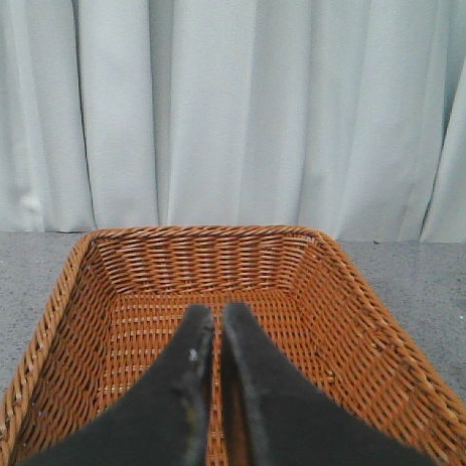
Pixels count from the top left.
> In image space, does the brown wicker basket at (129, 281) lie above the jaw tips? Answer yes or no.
yes
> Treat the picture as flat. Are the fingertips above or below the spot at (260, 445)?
above
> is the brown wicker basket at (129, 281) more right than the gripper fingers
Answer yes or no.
no
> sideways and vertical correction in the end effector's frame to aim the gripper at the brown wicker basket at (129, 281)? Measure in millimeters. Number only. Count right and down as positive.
[-79, 149]
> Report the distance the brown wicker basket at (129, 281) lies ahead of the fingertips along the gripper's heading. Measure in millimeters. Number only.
331
